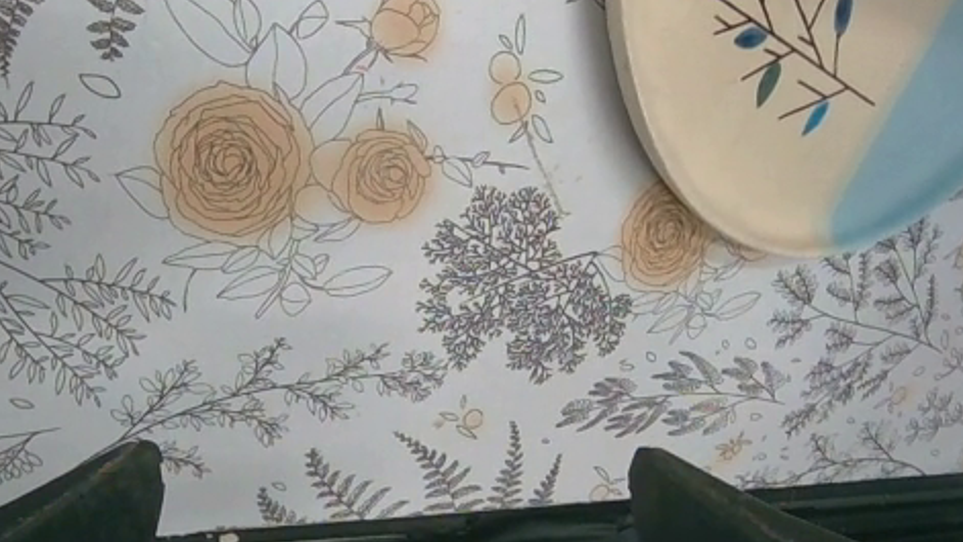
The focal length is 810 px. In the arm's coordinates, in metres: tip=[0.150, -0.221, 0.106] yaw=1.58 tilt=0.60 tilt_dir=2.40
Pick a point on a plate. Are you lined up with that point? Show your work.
Plate: at (837, 39)
Spot straight below the gripper: (260, 305)
Offset right in the image ~ 0.185 m
Offset up in the image ~ 0.065 m
Image right, in the arm's axes = (cos(yaw), sin(yaw)) = (cos(1.58), sin(1.58)) = (-0.009, 1.000)
Image up, in the arm's axes = (-sin(yaw), cos(yaw)) = (-1.000, -0.009)
Move = offset right * image right + offset up * image up = 0.185 * (-0.009, 1.000) + 0.065 * (-1.000, -0.009) = (-0.067, 0.184) m
Target = tip + move = (0.150, -0.221) + (-0.067, 0.184) = (0.083, -0.037) m
Length of the move = sqrt((-0.067)**2 + 0.184**2) = 0.196 m
Lined up (within 0.02 m)? 0.196 >= 0.02, so no
